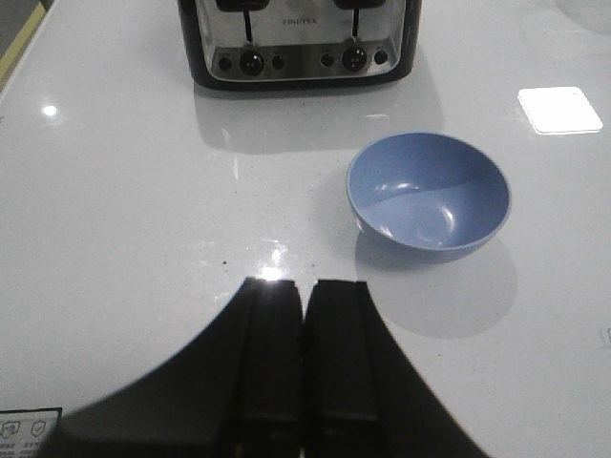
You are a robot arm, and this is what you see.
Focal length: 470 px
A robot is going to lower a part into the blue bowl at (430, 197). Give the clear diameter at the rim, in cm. 12.8
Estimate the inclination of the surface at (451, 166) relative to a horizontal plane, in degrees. 66
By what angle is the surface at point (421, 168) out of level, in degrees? 60
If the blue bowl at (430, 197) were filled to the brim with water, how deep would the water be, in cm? 5.4
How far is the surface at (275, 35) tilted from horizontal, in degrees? 88
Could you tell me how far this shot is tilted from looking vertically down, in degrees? 37
